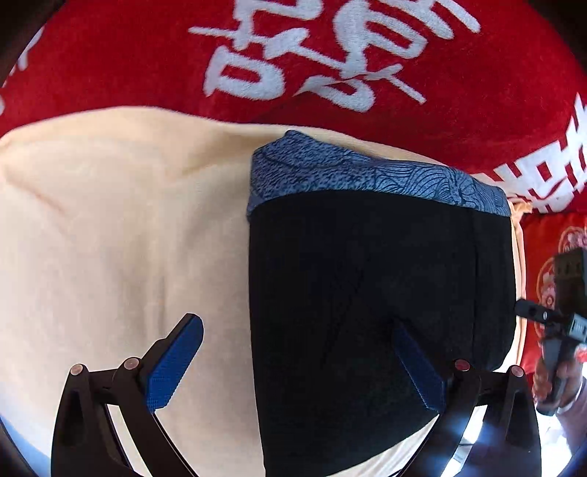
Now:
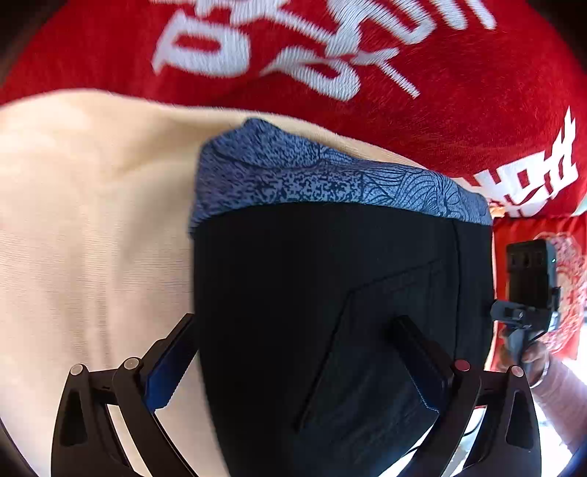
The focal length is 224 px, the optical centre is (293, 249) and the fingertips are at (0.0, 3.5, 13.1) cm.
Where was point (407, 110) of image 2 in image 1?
[417, 115]
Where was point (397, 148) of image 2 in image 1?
[417, 149]
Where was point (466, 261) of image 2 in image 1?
[482, 247]
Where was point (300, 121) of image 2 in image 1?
[330, 131]
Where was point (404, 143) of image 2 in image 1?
[421, 143]
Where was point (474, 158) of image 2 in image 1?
[490, 153]
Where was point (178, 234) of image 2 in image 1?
[236, 221]
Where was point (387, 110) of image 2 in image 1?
[400, 116]
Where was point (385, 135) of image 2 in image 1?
[403, 138]
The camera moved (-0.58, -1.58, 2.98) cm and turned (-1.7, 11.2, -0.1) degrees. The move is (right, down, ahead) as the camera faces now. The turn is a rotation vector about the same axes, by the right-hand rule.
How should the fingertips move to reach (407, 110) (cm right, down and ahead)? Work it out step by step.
Match in image 1: (417, 115)
Lens distortion: too large to triangulate
Depth ≈ 11.2 cm
Right of the camera ≈ 7.5 cm
Down from the camera ≈ -9.1 cm
From the fingertips = (right, down, depth) − fingertips = (7.5, -9.1, 11.2) − (0.0, 3.5, 13.1) = (7.5, -12.6, -1.9) cm
Between the fingers? no
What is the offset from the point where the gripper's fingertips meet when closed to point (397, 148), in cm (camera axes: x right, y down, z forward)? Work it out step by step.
Match in image 1: (417, 149)
Lens distortion: too large to triangulate
Depth ≈ 15.6 cm
Right of the camera ≈ 8.6 cm
Down from the camera ≈ -8.3 cm
From the fingertips = (right, down, depth) − fingertips = (8.6, -8.3, 15.6) − (0.0, 3.5, 13.1) = (8.6, -11.8, 2.5) cm
Between the fingers? no
